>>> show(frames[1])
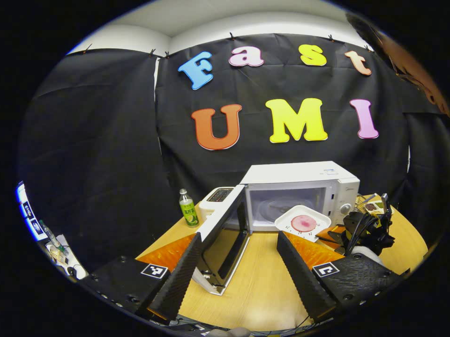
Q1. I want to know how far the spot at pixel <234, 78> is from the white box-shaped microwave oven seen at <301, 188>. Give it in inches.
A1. 31.4 inches

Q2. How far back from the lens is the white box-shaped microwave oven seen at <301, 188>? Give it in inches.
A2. 16.2 inches

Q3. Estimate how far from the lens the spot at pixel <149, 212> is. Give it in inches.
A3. 31.5 inches

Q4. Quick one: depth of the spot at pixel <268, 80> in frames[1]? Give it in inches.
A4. 28.2 inches

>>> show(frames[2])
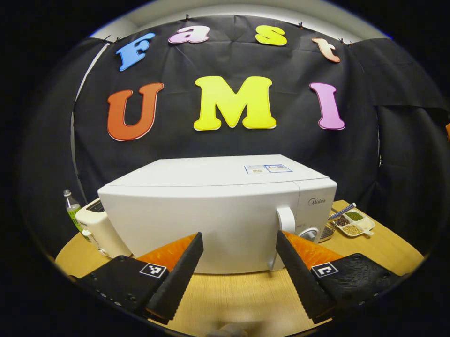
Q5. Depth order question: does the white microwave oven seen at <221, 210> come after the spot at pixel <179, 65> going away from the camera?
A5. No

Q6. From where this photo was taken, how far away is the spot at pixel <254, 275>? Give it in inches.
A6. 9.4 inches

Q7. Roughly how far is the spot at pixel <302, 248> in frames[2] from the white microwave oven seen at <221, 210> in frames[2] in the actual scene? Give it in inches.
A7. 4.5 inches

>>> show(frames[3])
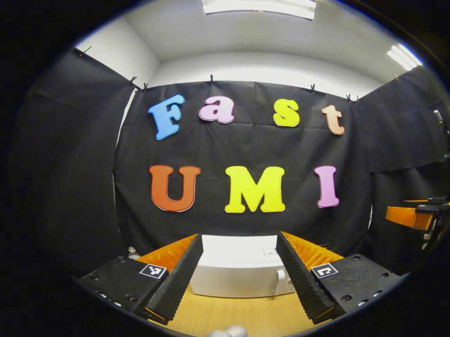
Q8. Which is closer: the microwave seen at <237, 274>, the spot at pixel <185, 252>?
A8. The spot at pixel <185, 252>

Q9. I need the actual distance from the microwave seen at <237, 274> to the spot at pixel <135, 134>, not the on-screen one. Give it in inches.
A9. 37.5 inches

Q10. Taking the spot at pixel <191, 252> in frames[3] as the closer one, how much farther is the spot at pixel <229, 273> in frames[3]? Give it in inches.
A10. 9.2 inches

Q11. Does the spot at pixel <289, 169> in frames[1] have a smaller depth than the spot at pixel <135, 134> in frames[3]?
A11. Yes

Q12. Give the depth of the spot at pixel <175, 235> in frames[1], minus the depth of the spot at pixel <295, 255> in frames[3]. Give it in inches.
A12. 18.0 inches

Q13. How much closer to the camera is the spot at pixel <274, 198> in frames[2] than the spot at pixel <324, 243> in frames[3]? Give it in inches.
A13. 19.4 inches

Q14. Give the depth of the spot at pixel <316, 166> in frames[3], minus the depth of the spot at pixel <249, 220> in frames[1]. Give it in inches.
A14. 10.8 inches

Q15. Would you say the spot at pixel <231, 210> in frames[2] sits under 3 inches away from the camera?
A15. No

